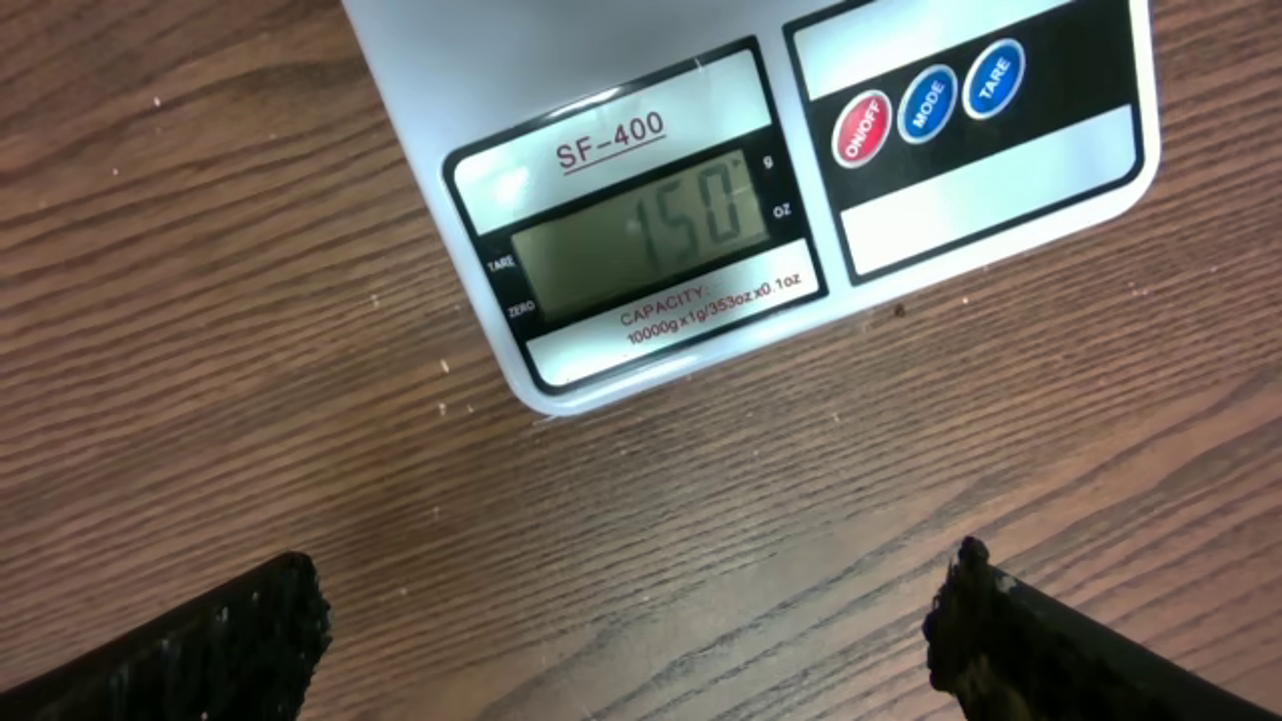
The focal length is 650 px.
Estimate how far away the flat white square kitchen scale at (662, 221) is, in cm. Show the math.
Physical size: about 15.2 cm
Edge pixels: (429, 207), (1126, 207)
Apparent size = 1126 - 429 = 697 px
Depth = focal length * physical size / apparent size = 650 * 15.2 / 697 = 14.2 cm
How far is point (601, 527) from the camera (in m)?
0.169
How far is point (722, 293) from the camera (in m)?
0.143
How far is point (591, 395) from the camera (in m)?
0.148
